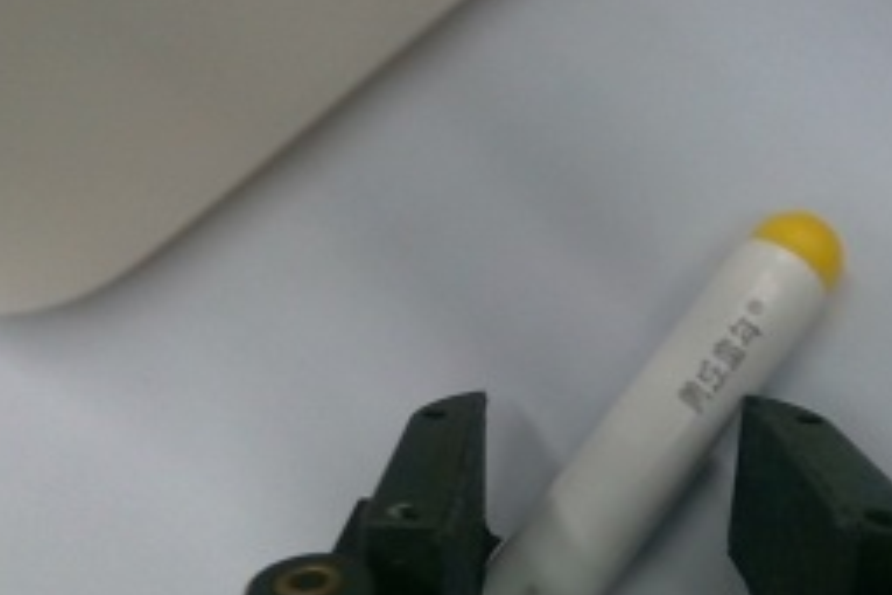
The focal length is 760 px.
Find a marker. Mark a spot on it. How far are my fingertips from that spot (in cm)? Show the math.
Where the fingertips would meet: at (598, 444), depth ≈ 11.2 cm
Marker: at (557, 568), depth ≈ 10.2 cm
Ahead = object depth - fingertip depth = 10.2 - 11.2 = -1.0 cm
Right of the fingertips ≈ -0.6 cm
Down from the fingertips ≈ 1.6 cm
Straight-line distance = sqrt(ahead^2 + right^2 + down^2) = sqrt((-1.0)^2 + (-0.6)^2 + 1.6^2) = 2.0 cm
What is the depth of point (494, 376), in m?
0.12
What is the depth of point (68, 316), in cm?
12.5
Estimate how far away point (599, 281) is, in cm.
12.2
